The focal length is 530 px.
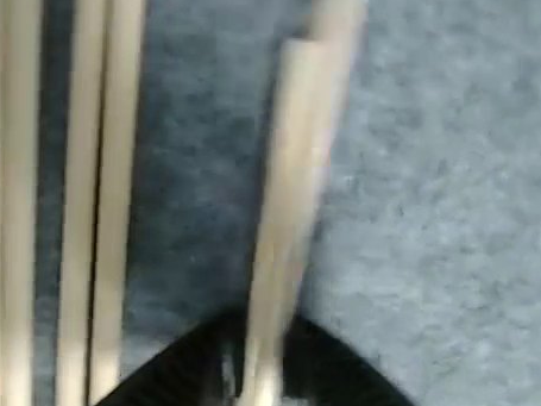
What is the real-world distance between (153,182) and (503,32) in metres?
0.08

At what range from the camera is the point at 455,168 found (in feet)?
0.36

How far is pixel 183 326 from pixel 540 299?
0.270 ft

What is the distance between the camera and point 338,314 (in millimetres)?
122

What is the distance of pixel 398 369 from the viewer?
0.12 metres

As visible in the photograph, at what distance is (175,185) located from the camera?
0.12 meters

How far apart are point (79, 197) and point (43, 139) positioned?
1.4cm

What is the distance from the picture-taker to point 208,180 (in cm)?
11.6

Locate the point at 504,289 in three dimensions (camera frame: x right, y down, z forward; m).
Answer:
(0.052, 0.019, 0.117)

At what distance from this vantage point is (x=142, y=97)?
111 millimetres

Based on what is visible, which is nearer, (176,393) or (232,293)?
(176,393)

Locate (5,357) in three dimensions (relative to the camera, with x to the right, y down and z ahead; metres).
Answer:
(-0.059, 0.035, 0.121)

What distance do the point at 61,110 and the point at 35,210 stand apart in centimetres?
2.4

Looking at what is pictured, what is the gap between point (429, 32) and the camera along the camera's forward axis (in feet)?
0.33

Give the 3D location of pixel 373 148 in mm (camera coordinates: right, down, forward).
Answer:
(21, -11, 109)

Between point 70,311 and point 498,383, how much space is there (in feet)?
0.34

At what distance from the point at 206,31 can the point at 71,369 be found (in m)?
0.09

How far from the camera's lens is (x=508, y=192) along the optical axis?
0.11 metres

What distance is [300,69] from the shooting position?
105mm
